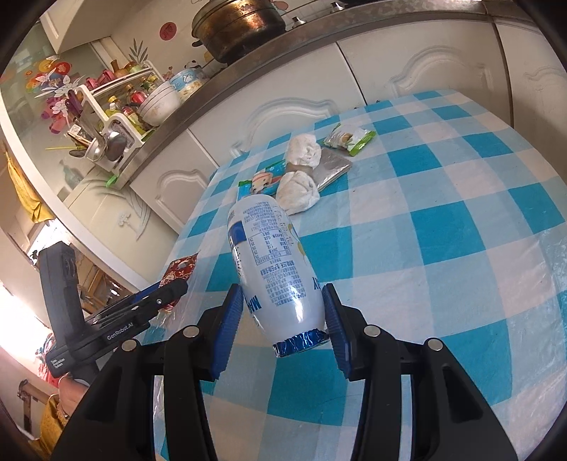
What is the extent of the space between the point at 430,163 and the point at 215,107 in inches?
18.04

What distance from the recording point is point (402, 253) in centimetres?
15.4

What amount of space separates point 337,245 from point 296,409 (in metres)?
0.14

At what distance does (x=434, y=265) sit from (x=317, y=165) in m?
0.17

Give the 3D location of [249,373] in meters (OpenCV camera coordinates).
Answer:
(-0.029, 0.111, 0.149)

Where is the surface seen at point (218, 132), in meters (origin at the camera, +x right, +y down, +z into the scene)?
(-0.165, -0.256, 0.486)

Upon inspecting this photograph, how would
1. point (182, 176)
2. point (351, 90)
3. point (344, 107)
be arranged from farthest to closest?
point (182, 176) > point (344, 107) > point (351, 90)

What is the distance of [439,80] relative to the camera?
28.2 cm

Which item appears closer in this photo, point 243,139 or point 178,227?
point 243,139

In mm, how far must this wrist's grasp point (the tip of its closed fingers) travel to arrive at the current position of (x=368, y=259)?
78

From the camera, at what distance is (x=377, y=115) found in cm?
32.2

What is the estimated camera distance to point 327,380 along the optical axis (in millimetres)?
120

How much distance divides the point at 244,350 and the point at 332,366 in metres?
0.08

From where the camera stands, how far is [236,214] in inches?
4.97

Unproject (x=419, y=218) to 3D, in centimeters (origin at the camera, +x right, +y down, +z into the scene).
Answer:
(11.6, -1.4, 16.4)

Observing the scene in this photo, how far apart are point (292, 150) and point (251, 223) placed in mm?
158

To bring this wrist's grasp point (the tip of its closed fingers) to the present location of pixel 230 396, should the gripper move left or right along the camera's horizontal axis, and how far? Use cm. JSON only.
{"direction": "left", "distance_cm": 4.7}

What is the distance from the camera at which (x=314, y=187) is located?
0.768 ft

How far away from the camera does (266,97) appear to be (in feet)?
1.33

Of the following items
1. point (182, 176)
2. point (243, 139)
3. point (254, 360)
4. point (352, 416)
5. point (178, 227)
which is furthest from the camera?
point (178, 227)

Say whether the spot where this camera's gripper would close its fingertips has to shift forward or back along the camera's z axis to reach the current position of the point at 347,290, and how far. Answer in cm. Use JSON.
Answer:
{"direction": "forward", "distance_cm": 3.0}

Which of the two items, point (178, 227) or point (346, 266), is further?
point (178, 227)

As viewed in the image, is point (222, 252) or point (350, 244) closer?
point (350, 244)

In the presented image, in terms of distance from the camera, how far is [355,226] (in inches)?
7.71

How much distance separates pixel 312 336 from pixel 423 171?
8.07 inches

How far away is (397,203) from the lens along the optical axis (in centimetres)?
18.6

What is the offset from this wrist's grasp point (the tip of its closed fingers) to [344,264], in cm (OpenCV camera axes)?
(4.8, -1.2, 4.8)
